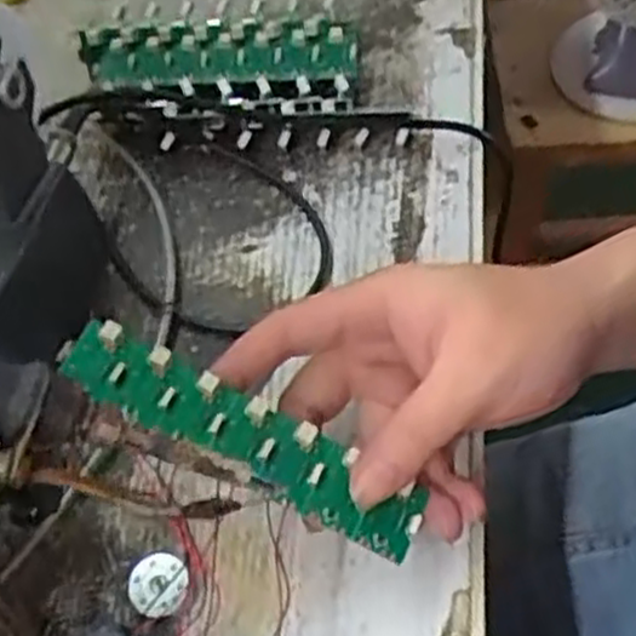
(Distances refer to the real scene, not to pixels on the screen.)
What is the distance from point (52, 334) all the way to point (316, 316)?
163 millimetres

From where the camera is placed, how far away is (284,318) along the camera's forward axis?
33.0cm

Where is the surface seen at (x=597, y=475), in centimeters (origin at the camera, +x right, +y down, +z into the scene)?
(14.6, 8.2, 46.8)

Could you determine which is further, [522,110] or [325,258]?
[522,110]

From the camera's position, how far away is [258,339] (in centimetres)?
33.0

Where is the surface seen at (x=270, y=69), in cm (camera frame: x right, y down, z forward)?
(-2.4, -12.6, 46.5)

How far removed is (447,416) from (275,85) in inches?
8.71

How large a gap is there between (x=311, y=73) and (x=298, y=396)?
198 mm

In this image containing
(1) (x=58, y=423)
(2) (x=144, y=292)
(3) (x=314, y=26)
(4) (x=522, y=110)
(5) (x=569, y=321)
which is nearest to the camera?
(1) (x=58, y=423)

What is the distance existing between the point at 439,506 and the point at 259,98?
0.227 m

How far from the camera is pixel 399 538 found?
31.7cm

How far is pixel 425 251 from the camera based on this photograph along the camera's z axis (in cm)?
43.2

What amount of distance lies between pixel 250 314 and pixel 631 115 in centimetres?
58.5

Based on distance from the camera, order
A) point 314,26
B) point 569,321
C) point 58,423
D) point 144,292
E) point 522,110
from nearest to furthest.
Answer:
point 58,423 < point 569,321 < point 144,292 < point 314,26 < point 522,110

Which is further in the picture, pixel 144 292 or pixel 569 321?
pixel 144 292

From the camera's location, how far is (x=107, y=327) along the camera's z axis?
1.056 ft

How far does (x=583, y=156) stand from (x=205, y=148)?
0.516m

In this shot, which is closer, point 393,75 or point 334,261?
point 334,261

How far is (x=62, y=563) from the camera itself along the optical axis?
359mm

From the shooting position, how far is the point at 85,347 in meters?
0.322

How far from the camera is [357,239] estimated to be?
435 mm

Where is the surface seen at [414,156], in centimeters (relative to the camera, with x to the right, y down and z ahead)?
(4.8, -8.0, 45.6)

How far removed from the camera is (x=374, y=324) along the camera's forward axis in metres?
0.333
